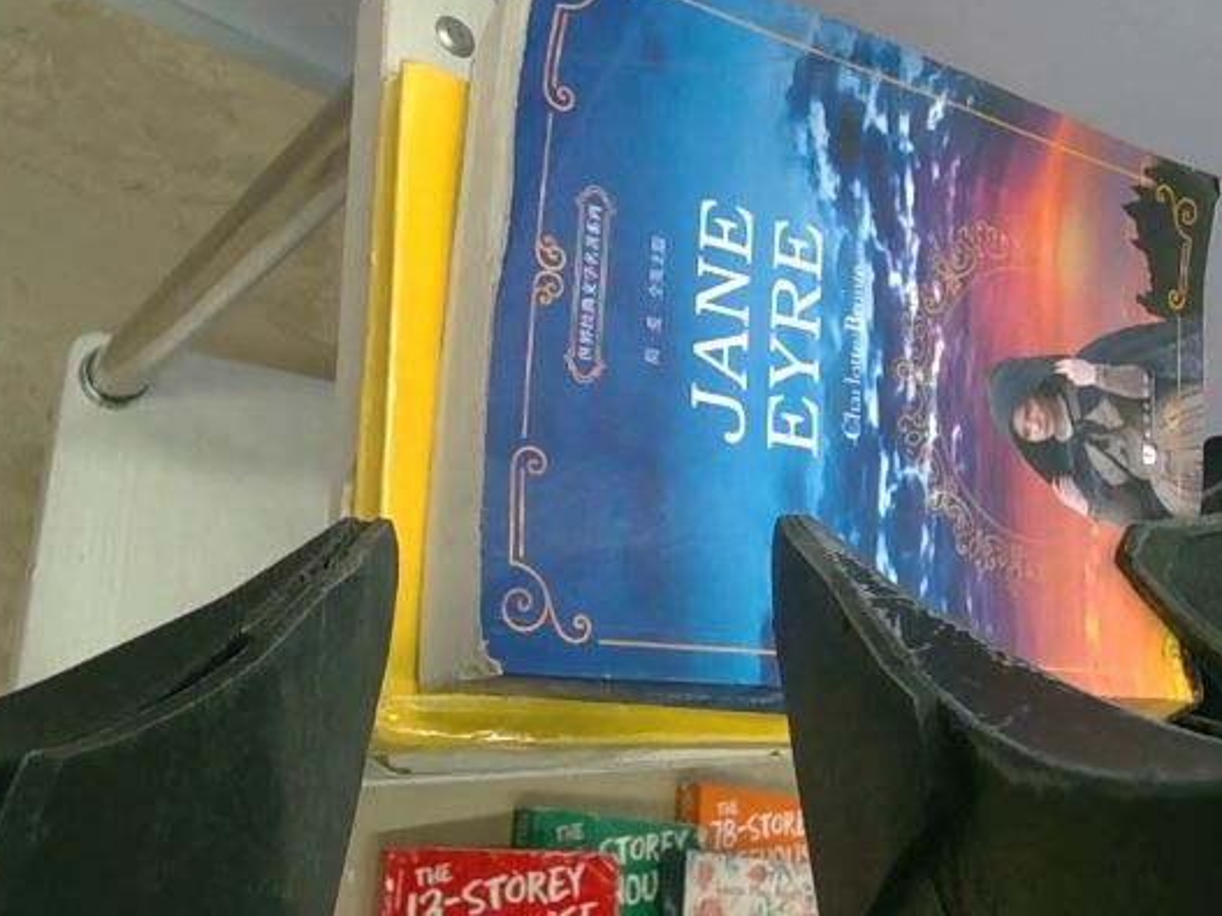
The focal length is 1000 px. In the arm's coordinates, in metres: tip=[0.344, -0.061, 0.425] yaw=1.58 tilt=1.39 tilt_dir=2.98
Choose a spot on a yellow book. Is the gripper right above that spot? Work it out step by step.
Yellow book: at (437, 720)
Spot straight below the gripper: (469, 580)
Error right in the image: about 0.010 m (as if seen from straight overhead; perspective puts the point's pixel left of the landing spot)
Error up in the image: about -0.019 m
Image right, in the arm's axes = (cos(yaw), sin(yaw)) = (cos(1.58), sin(1.58)) = (-0.009, 1.000)
Image up, in the arm's axes = (-sin(yaw), cos(yaw)) = (-1.000, -0.009)
Move = error right * image right + error up * image up = 0.010 * (-0.009, 1.000) + (-0.019) * (-1.000, -0.009) = (0.019, 0.010) m
New position = tip + move = (0.344, -0.061) + (0.019, 0.010) = (0.363, -0.051) m
Length of the move = sqrt(0.019^2 + 0.010^2) = 0.021 m
Lined up (within 0.02 m)? 0.021 >= 0.02, so no
